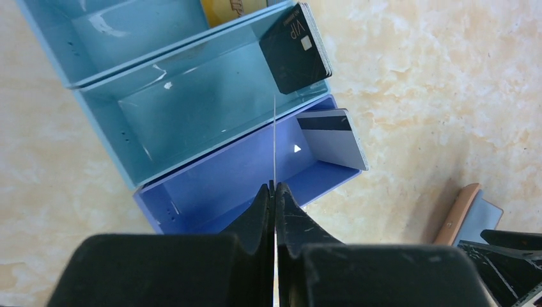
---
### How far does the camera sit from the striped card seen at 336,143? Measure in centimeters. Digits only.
24.4

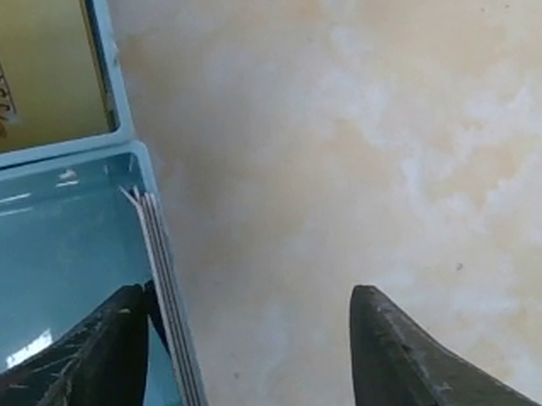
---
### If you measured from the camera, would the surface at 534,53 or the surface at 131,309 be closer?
surface at 131,309

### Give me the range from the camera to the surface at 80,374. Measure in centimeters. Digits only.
9.4

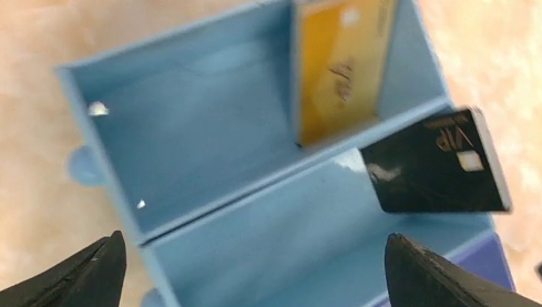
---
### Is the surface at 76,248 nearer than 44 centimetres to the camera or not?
yes

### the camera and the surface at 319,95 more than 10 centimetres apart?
yes

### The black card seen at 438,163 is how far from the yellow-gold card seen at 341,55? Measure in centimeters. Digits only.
7.5

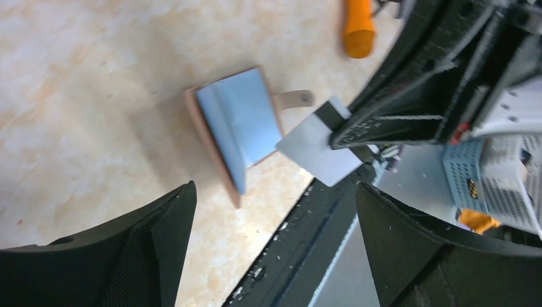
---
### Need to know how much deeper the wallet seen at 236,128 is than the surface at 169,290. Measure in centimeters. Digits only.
18.5

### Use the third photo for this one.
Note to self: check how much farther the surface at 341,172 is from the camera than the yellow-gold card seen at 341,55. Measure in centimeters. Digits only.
4.9

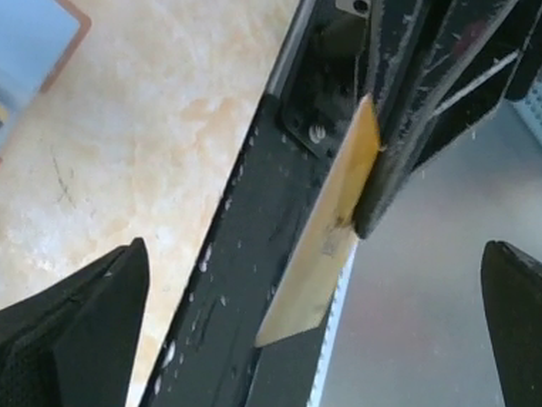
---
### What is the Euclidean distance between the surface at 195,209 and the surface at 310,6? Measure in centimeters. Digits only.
23.3

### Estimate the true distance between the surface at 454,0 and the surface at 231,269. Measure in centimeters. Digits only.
27.7

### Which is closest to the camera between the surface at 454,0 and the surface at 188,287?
surface at 454,0

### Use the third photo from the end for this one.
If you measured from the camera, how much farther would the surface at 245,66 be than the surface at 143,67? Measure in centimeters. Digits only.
4.1

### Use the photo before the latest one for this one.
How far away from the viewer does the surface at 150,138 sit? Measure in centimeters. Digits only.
24.4

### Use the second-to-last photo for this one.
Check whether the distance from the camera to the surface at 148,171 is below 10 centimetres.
no

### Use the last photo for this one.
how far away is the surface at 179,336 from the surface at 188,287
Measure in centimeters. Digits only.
3.0

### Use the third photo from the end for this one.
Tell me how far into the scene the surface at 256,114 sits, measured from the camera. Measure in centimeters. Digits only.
27.9

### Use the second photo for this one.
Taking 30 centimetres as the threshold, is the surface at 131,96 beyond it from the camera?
no

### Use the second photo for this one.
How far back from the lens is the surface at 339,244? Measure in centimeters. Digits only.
23.3

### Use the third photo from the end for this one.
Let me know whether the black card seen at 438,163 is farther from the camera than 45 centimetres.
no

